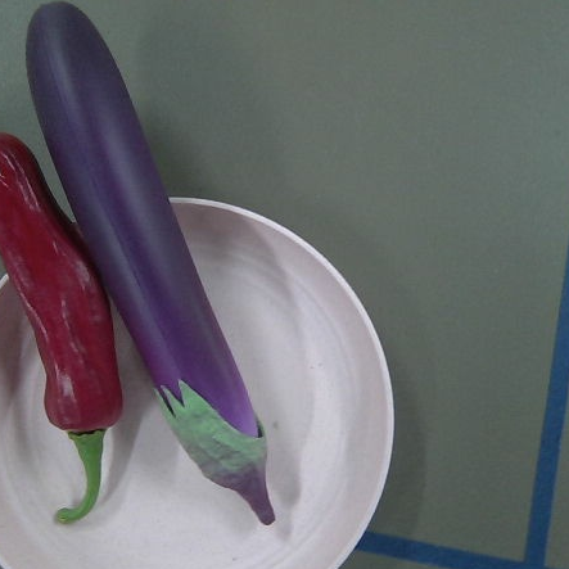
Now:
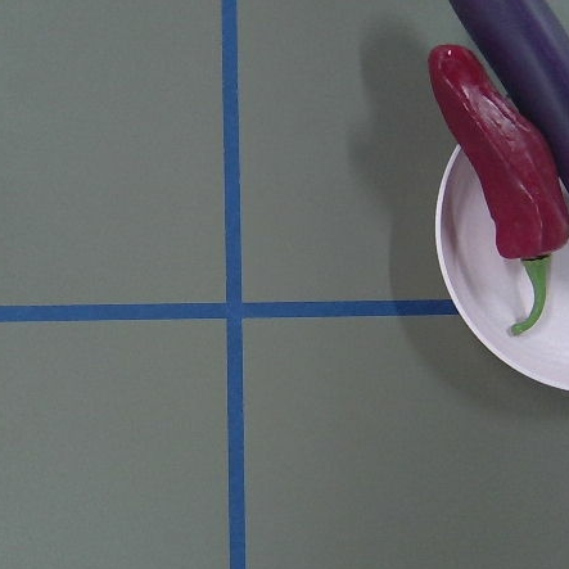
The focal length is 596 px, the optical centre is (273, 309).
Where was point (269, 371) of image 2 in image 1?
out of view
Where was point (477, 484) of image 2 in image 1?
out of view
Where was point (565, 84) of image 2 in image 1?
[125, 215]
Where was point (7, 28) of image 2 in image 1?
out of view
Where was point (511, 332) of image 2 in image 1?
[59, 518]
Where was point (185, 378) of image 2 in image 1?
out of view
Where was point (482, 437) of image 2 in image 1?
out of view
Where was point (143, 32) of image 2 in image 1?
out of view
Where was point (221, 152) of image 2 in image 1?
out of view
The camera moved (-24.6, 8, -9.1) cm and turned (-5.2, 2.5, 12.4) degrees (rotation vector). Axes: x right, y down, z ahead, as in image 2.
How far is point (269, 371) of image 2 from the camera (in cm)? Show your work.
Same point in image 1: out of view, so can't triangulate
Estimated depth ≈ 38.3 cm
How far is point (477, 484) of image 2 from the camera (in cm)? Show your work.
Same point in image 1: out of view, so can't triangulate
Estimated depth ≈ 38.3 cm
